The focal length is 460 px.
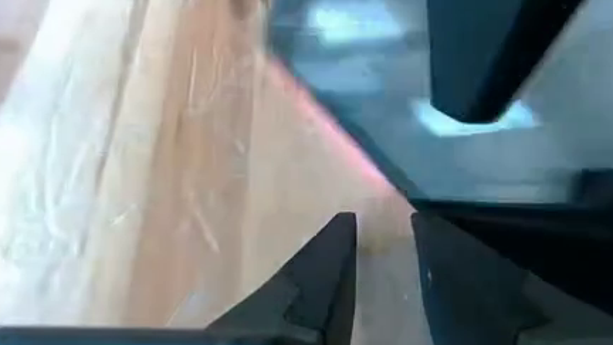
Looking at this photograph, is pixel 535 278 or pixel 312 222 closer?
pixel 535 278

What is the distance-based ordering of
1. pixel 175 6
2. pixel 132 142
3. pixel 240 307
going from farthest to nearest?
pixel 175 6 → pixel 132 142 → pixel 240 307

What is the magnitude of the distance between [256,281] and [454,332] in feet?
0.163

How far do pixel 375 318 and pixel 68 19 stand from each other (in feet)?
0.533

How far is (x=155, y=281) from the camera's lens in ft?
0.390

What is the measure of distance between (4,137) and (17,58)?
0.038 metres

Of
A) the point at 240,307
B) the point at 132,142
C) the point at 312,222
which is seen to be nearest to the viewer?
the point at 240,307

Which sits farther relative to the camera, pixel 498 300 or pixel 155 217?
pixel 155 217

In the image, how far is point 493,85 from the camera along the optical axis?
0.079 metres

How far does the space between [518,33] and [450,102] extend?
0.058 ft

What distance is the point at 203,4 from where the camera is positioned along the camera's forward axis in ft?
0.564

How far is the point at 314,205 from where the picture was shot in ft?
0.397

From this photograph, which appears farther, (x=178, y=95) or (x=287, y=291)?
(x=178, y=95)

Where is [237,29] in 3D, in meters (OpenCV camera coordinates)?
(-0.024, -0.050, 0.162)

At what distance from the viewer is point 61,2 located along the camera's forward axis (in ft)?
0.622

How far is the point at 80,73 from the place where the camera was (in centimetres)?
16.5

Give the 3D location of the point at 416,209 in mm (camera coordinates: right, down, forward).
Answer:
(28, 9, 114)

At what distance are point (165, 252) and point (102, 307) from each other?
19 millimetres

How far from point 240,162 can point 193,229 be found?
0.073 ft

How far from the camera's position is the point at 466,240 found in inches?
3.39

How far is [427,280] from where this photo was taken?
9.7cm

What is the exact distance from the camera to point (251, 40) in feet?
0.516

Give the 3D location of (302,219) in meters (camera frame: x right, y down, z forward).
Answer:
(-0.001, 0.012, 0.119)
